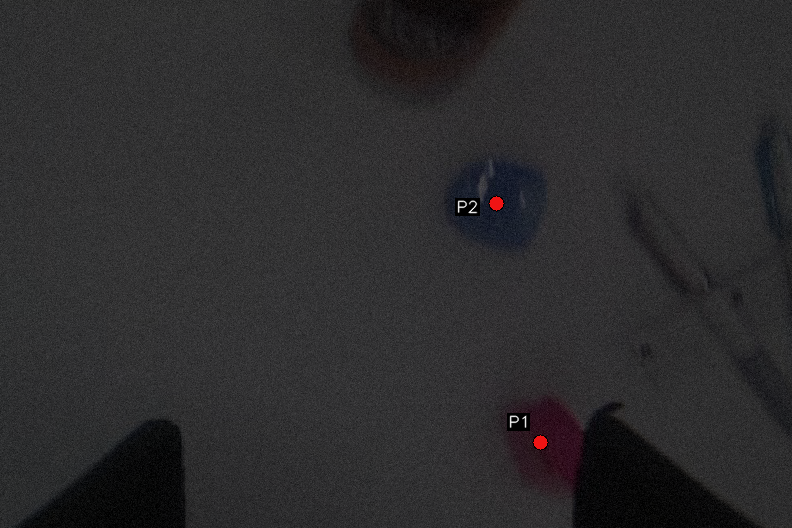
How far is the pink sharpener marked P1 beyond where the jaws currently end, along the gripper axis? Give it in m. The pink sharpener marked P1 is 0.147 m ahead.
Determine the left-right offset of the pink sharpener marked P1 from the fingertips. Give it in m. Something like 0.060 m right.
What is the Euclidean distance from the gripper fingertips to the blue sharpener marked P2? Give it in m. 0.219 m.
